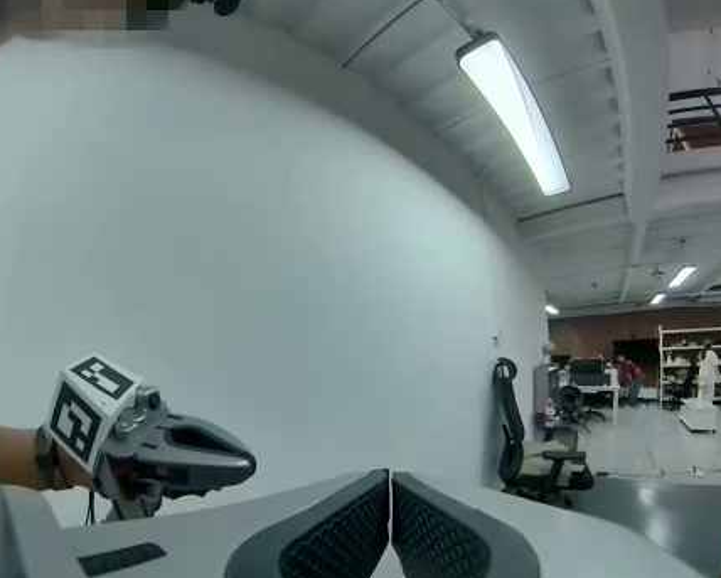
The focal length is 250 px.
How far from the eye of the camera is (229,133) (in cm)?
72.1

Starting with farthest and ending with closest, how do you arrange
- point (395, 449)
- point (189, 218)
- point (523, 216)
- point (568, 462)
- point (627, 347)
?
1. point (627, 347)
2. point (523, 216)
3. point (568, 462)
4. point (395, 449)
5. point (189, 218)

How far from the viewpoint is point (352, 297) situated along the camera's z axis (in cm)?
87.7

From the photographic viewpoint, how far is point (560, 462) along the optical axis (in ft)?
2.867

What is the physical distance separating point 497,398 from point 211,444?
175.9 cm

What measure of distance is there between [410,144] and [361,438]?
1.442 metres

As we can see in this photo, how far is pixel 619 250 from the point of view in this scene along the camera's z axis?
2528 millimetres

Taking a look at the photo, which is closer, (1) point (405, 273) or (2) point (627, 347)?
(1) point (405, 273)

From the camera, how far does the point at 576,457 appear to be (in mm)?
821

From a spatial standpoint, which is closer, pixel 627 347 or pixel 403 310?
pixel 403 310

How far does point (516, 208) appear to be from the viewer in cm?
222.1

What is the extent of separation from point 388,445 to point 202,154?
1125 millimetres

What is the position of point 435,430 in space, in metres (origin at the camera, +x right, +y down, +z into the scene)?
(0.339, 0.642, 1.005)

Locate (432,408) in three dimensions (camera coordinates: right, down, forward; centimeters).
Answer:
(31.8, 53.1, 101.7)

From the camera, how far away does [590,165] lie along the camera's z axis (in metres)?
1.490

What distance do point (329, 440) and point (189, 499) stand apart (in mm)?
425

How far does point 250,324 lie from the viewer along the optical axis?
2.130 ft

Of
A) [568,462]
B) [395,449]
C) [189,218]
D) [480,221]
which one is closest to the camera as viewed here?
[189,218]

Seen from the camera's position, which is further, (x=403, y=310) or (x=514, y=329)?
(x=514, y=329)

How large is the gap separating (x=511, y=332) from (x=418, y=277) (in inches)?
47.27

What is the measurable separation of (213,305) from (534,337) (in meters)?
2.749

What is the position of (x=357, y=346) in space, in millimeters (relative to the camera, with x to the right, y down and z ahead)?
(-11, 192, 844)

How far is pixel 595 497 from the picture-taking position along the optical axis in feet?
3.316
